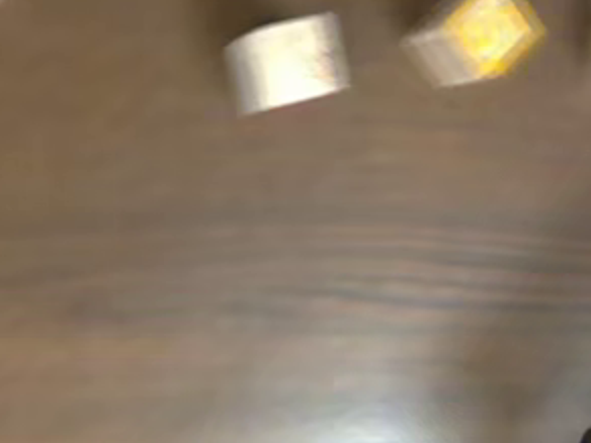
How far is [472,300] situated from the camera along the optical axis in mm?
342

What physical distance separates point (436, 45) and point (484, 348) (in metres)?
0.152

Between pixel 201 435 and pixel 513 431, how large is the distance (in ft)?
0.556

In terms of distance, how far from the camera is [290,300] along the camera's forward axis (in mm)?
303

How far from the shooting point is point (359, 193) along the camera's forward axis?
31.4cm

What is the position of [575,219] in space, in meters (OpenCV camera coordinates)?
(0.143, -0.001, 0.364)

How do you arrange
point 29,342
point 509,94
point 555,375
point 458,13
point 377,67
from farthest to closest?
point 555,375
point 509,94
point 377,67
point 458,13
point 29,342

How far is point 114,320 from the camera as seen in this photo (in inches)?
10.68

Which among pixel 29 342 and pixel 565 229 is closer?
pixel 29 342

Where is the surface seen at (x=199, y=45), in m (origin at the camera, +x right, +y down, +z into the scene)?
(-0.042, -0.075, 0.280)

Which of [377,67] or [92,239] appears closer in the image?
[92,239]

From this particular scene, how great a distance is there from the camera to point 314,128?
30.3 centimetres

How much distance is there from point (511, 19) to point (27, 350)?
0.250m

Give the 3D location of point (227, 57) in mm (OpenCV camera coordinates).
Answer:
(-30, -70, 285)

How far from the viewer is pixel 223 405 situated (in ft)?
0.961

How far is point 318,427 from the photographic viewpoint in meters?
0.313

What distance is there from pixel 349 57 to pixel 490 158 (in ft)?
0.295

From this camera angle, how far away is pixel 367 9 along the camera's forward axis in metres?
0.310

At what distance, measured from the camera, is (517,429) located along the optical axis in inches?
14.10

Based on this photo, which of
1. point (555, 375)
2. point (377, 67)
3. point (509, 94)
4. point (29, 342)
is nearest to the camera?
point (29, 342)

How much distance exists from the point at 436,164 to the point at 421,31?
0.062 meters
